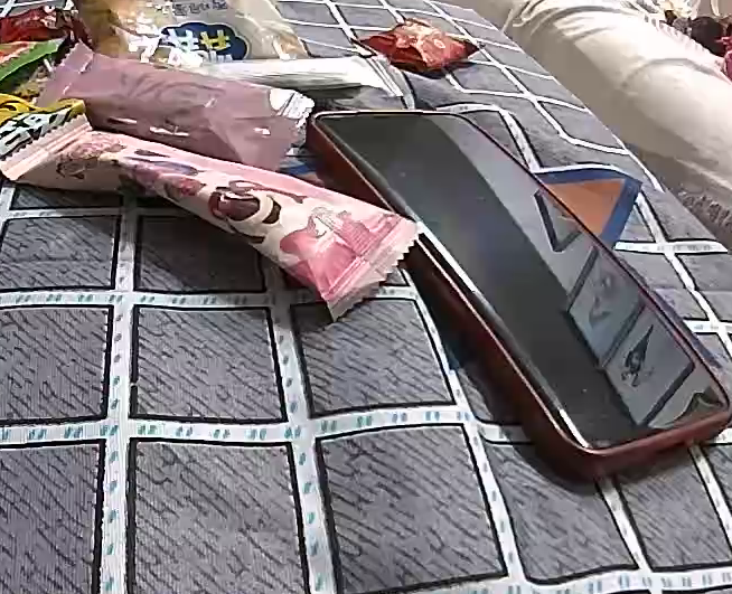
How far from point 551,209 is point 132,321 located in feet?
0.50

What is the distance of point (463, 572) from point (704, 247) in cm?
20.1

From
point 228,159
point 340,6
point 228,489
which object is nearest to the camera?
point 228,489

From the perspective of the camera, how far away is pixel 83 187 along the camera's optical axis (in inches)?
7.81

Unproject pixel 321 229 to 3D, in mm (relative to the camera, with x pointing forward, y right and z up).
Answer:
(183, -11, 18)

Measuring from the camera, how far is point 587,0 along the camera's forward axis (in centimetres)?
125.0

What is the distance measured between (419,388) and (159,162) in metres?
0.10

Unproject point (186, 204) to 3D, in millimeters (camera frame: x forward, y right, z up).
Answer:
(185, -48, 26)

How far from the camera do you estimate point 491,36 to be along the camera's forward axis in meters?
0.44

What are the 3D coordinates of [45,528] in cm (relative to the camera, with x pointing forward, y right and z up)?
(11.5, -6.0, -4.3)

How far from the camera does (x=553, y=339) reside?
186mm

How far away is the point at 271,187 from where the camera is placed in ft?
0.63

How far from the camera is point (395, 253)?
0.619 feet

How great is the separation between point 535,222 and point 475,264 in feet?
0.14

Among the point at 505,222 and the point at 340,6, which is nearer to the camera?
the point at 505,222

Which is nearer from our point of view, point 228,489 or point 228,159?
point 228,489

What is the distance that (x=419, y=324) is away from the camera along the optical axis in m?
0.18

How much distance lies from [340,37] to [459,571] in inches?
12.49

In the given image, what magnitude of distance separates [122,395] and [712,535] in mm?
152

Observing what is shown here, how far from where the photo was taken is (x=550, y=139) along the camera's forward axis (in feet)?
1.00

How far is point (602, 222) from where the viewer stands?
0.26 meters

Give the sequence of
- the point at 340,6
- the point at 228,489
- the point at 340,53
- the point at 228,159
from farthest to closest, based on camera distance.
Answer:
the point at 340,6 → the point at 340,53 → the point at 228,159 → the point at 228,489

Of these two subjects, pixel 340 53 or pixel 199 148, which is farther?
pixel 340 53
